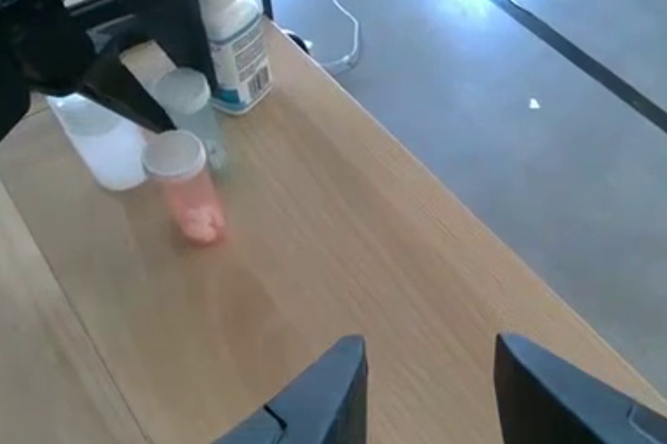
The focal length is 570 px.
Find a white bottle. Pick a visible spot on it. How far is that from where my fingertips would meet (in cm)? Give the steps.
Where the fingertips would meet: at (442, 356), depth ≈ 10.9 cm
White bottle: at (229, 7), depth ≈ 29.4 cm
Ahead = object depth − fingertip depth = 29.4 − 10.9 = 18.5 cm
Right of the fingertips ≈ -9.4 cm
Down from the fingertips ≈ -15.1 cm
Total distance = √(ahead² + right² + down²) = √(18.5² + (-9.4)² + (-15.1)²) = 25.7 cm
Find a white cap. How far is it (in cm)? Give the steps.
Pixel: (175, 157)
Edge pixels: (143, 154), (206, 154)
Size in the image = 206 − 143 = 63 px
True size ≈ 2.7 cm
Depth = focal length × true size ÷ size in the image = 570 × 2.7 ÷ 63 = 24.4 cm
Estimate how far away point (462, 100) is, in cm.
177.1
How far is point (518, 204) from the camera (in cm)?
156.2
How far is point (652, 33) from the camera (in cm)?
196.9
